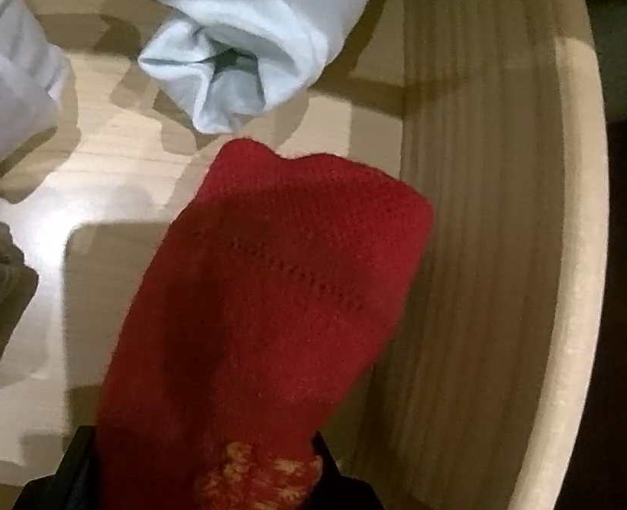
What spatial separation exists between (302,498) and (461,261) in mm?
99

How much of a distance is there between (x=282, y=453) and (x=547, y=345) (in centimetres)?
7.5

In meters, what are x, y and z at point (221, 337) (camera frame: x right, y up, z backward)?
(-0.017, -0.015, -0.084)

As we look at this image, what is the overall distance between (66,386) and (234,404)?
10.4 cm

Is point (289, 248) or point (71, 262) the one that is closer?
point (289, 248)

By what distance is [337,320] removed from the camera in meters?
0.085

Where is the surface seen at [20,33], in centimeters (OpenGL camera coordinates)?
(-7.8, 6.8, -10.6)

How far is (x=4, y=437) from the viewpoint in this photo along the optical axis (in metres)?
0.139

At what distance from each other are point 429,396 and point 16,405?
151 millimetres

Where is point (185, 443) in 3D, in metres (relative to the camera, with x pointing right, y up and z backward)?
(-0.023, -0.035, -0.080)

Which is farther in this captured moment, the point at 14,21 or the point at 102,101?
the point at 102,101

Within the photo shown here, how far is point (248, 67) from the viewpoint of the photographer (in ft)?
0.467

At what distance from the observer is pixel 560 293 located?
11.0 centimetres

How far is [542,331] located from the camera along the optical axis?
114 millimetres

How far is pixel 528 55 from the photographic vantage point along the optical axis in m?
0.127

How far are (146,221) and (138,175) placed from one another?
0.017 metres

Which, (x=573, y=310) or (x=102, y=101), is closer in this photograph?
(x=573, y=310)

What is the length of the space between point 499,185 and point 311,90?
85 millimetres

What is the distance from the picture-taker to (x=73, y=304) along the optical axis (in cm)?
15.1

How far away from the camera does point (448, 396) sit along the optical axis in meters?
0.147

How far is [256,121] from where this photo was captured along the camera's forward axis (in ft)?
0.575
